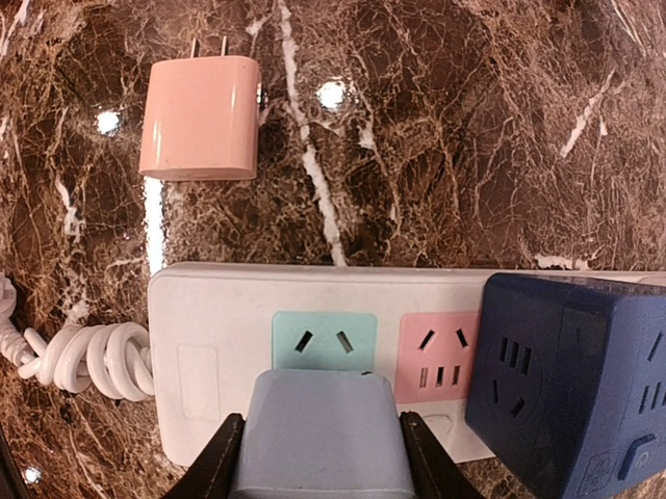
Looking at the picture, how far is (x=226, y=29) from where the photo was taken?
0.439 feet

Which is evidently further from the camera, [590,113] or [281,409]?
[590,113]

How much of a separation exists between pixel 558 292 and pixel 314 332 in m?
0.073

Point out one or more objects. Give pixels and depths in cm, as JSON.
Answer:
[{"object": "pink plug", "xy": [200, 116], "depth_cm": 10.9}, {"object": "pink socket", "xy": [441, 348], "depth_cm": 11.5}, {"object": "white power strip", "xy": [208, 322], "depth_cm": 10.9}, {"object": "pale blue plug", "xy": [323, 431], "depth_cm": 7.7}, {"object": "teal socket", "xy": [324, 341], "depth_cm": 11.1}, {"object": "dark blue cube adapter", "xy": [567, 374], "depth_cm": 6.8}]

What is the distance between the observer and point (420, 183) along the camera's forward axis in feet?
0.469

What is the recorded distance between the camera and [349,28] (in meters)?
0.137

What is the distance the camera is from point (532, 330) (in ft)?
0.279

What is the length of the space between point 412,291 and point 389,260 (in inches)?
1.30

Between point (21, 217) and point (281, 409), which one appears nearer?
point (281, 409)

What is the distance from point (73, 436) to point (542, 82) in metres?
0.305

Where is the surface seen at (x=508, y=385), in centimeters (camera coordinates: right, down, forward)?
(5.6, 4.0, 9.2)

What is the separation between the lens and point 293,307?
11.0 centimetres

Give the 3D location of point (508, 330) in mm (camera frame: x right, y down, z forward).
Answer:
(56, 24, 97)

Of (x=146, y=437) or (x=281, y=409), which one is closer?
(x=281, y=409)

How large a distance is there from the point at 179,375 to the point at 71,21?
0.183 meters

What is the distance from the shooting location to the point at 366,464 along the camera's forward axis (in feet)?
0.222

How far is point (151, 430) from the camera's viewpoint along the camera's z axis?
0.463 feet

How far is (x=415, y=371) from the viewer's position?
11.4 centimetres
